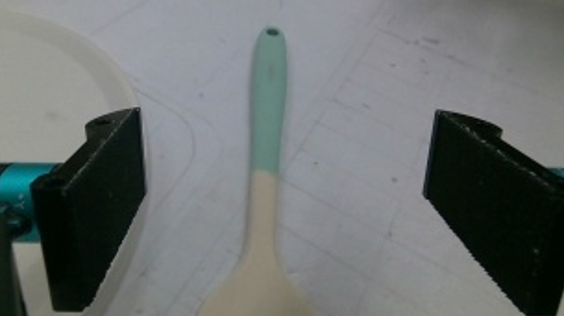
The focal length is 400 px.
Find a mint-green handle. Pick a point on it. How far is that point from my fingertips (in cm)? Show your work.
Where the fingertips would meet: pixel (280, 141), depth ≈ 11.4 cm
Mint-green handle: pixel (269, 67), depth ≈ 21.5 cm
Ahead = object depth − fingertip depth = 21.5 − 11.4 = 10.1 cm
Right of the fingertips ≈ 0.3 cm
Down from the fingertips ≈ -3.3 cm
Distance = √(ahead² + right² + down²) = √(10.1² + 0.3² + (-3.3)²) = 10.6 cm
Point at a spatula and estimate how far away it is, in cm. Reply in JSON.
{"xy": [257, 305], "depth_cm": 13.4}
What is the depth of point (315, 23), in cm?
25.6
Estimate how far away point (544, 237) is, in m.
0.066
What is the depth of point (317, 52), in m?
0.235
